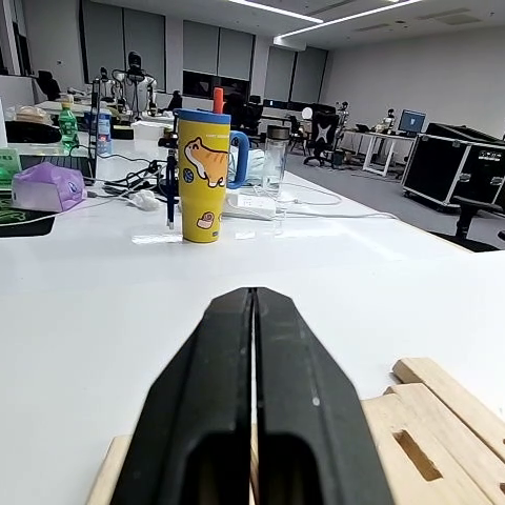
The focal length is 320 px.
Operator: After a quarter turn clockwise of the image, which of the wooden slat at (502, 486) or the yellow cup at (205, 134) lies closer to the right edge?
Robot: The yellow cup.
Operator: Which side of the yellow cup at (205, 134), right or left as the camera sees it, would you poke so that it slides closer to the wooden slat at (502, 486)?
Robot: Left.
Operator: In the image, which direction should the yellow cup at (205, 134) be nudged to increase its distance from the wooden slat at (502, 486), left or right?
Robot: Left.
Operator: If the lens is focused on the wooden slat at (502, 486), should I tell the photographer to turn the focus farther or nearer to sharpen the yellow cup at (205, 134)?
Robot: Farther.
